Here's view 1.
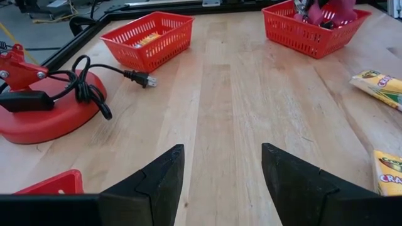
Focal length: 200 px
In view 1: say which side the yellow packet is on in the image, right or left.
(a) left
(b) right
b
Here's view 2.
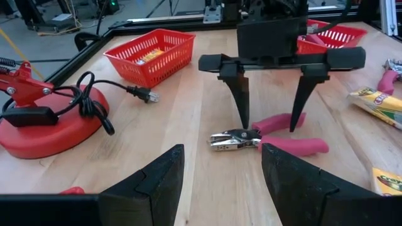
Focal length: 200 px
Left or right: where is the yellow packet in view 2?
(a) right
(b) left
a
